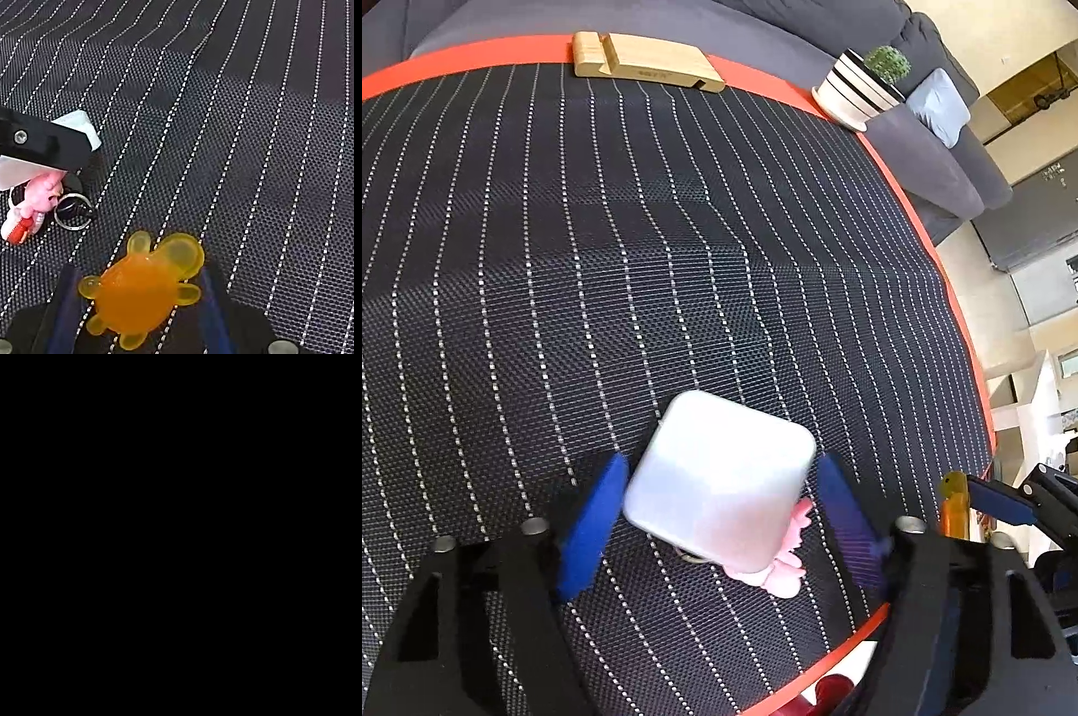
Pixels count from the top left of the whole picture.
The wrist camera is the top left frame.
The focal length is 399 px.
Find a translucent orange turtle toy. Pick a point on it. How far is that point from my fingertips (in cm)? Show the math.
Where the fingertips would meet: at (139, 287), depth ≈ 12.9 cm
Translucent orange turtle toy: at (140, 292), depth ≈ 11.7 cm
Ahead = object depth - fingertip depth = 11.7 - 12.9 = -1.2 cm
Right of the fingertips ≈ 0.0 cm
Down from the fingertips ≈ -0.2 cm
Straight-line distance = √(ahead² + right² + down²) = √((-1.2)² + 0.0² + (-0.2)²) = 1.2 cm
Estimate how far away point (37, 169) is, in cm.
18.8
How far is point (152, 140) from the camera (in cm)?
22.6
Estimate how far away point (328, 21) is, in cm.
26.0
